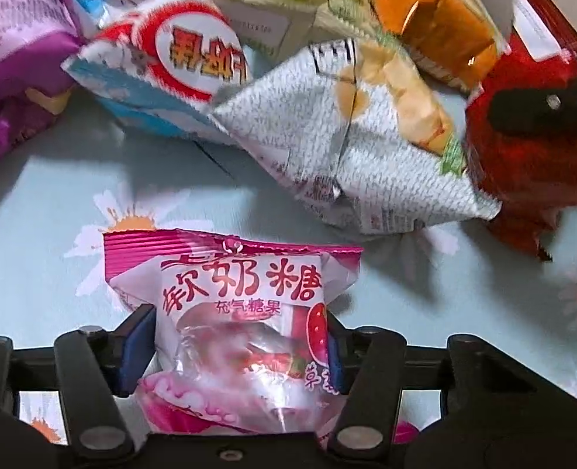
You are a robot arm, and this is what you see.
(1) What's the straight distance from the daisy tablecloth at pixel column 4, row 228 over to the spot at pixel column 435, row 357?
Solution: 0.195 m.
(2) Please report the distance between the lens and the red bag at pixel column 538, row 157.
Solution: 0.148 m.
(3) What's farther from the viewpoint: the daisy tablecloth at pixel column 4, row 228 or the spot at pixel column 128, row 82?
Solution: The daisy tablecloth at pixel column 4, row 228.
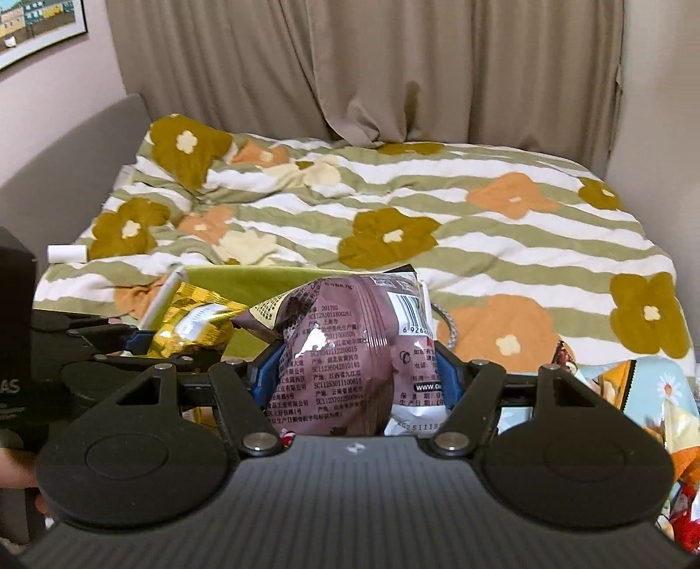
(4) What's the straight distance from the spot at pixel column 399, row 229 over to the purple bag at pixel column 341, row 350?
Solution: 0.687 m.
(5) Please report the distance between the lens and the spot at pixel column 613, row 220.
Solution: 0.733 m.
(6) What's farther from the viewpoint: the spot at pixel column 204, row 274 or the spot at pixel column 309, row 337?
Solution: The spot at pixel column 204, row 274.
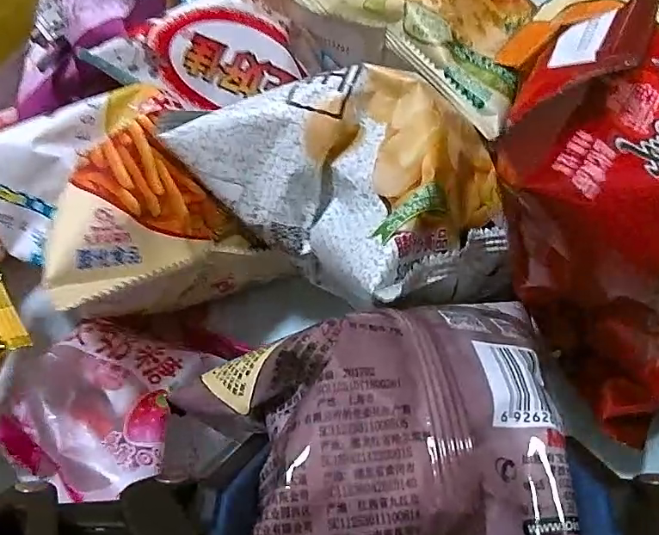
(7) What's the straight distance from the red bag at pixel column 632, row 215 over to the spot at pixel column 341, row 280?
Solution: 0.084 m.
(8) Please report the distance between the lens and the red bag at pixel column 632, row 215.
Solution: 0.152 m.
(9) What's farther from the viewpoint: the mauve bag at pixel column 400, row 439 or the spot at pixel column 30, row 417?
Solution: The spot at pixel column 30, row 417.
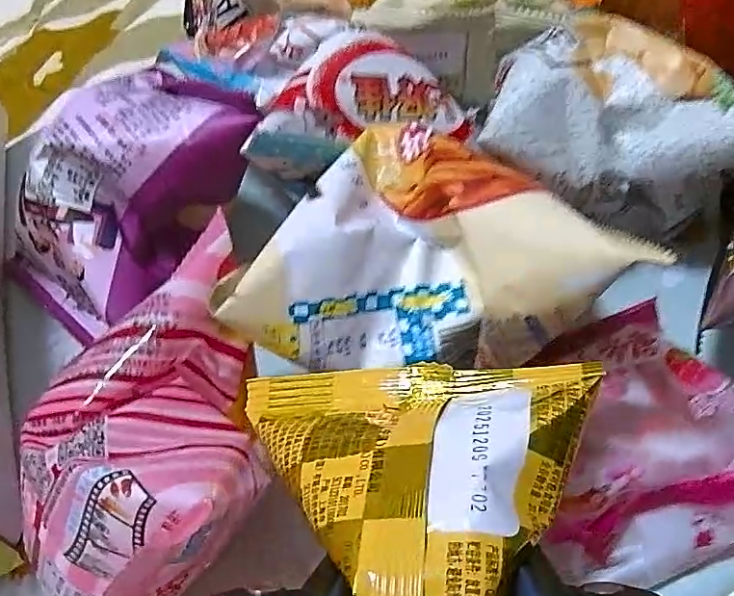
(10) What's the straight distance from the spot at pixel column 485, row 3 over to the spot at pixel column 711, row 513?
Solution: 0.200 m.
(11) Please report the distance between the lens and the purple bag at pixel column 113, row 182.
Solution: 0.229 m.
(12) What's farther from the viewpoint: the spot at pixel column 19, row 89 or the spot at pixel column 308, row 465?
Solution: The spot at pixel column 19, row 89.
